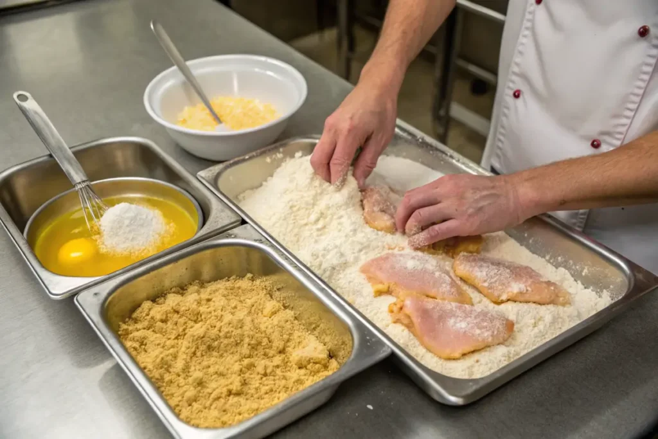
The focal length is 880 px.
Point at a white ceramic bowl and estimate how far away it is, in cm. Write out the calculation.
Pixel: (227, 83)
Edges: (148, 112), (306, 89)
Size in pixels = sqrt((306 - 148)^2 + (112 - 89)^2) = 160 px
Real size ≈ 21.3 cm
Depth = focal length * real size / size in pixels = 880 * 21.3 / 160 = 117.2 cm
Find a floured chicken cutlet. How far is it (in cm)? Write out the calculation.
Pixel: (450, 326)
Edges: (388, 311), (509, 336)
Size in pixels = sqrt((509 - 388)^2 + (336 - 311)^2) = 124 px
Real size ≈ 12.2 cm
Depth = focal length * real size / size in pixels = 880 * 12.2 / 124 = 86.6 cm
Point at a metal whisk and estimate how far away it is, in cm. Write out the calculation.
Pixel: (62, 157)
Edges: (20, 91), (99, 220)
Size in pixels = sqrt((99 - 20)^2 + (220 - 91)^2) = 151 px
Real size ≈ 17.7 cm
Depth = focal length * real size / size in pixels = 880 * 17.7 / 151 = 103.2 cm
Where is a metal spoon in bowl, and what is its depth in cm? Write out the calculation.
Pixel: (184, 69)
Edges: (152, 20), (224, 130)
Size in pixels = sqrt((224 - 152)^2 + (130 - 20)^2) = 131 px
Real size ≈ 17.3 cm
Depth = focal length * real size / size in pixels = 880 * 17.3 / 131 = 116.2 cm
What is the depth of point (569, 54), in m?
1.06
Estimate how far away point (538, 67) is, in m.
1.10
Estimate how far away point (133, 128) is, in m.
1.18
